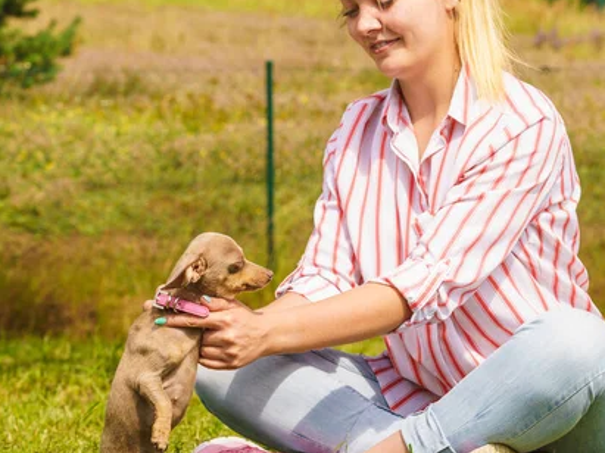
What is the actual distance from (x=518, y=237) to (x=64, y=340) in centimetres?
435

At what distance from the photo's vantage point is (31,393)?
17.3 ft

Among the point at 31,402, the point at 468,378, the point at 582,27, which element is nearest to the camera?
the point at 468,378

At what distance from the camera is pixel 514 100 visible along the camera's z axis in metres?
3.15

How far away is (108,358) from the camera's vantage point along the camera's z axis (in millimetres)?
6081

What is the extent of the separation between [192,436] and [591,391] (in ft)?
5.73

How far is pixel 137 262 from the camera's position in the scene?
8.04m

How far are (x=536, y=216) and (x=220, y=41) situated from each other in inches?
656

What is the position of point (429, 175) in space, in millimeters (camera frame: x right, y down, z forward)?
(355, -143, 3219)

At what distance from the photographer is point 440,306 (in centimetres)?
296

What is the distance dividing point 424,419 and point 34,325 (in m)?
4.72

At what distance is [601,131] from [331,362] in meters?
8.06

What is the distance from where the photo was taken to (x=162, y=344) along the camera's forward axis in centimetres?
281

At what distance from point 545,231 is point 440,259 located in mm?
370

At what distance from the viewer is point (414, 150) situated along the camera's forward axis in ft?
10.6

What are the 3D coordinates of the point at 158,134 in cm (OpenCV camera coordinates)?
(-130, -83, 1044)

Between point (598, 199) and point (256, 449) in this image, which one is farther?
point (598, 199)

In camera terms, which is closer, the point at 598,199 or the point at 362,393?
the point at 362,393

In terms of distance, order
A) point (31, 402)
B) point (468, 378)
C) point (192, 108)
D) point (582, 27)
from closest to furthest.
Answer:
point (468, 378)
point (31, 402)
point (192, 108)
point (582, 27)

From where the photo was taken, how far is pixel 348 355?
11.5 ft

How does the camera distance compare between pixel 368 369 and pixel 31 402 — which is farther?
pixel 31 402

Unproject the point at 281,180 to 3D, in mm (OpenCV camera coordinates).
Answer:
(-173, -392, 9747)

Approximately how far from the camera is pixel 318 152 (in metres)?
9.65
